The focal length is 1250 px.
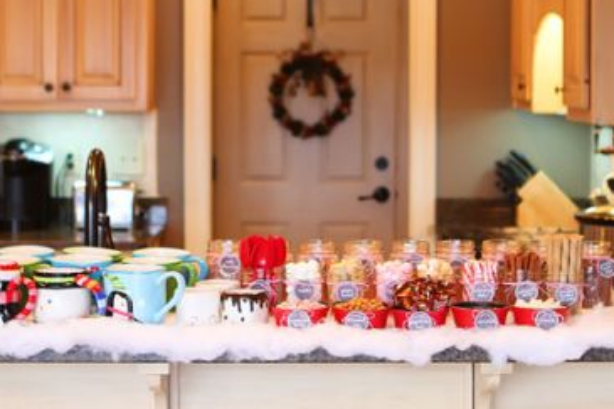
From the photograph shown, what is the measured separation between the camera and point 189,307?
7.88ft

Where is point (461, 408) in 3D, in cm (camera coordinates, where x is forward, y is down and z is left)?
(247, 40, -30)

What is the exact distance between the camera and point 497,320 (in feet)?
7.77

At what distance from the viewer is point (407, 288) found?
242 centimetres

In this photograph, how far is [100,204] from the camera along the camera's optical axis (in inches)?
119

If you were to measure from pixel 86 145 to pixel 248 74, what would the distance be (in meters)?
0.80

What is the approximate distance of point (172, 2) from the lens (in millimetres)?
5364

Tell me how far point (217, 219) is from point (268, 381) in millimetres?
3251

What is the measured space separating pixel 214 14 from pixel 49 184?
1065 millimetres

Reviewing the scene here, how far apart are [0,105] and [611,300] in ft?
10.5

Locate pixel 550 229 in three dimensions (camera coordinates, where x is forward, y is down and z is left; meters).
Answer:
(4.68, 0.09, -0.91)

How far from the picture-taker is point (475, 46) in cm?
548

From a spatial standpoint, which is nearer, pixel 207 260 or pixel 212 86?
pixel 207 260

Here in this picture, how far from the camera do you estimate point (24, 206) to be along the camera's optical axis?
16.9 ft

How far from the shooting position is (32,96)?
16.7 feet

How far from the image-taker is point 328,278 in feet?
8.24

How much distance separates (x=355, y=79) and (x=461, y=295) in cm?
324

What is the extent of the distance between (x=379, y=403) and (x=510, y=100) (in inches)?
127

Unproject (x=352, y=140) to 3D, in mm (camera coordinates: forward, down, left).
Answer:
(5708, -292, -208)

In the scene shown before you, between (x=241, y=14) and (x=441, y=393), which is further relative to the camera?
(x=241, y=14)

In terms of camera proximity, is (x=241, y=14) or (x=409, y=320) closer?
(x=409, y=320)
